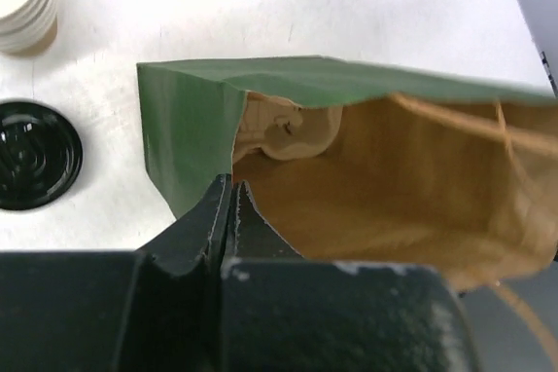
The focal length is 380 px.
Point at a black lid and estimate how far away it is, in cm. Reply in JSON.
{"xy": [18, 150], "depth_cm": 31.2}
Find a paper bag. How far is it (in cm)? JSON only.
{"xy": [373, 163], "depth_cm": 38.4}
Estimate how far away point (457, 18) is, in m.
0.55
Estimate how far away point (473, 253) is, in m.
0.27
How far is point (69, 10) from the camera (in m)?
0.39
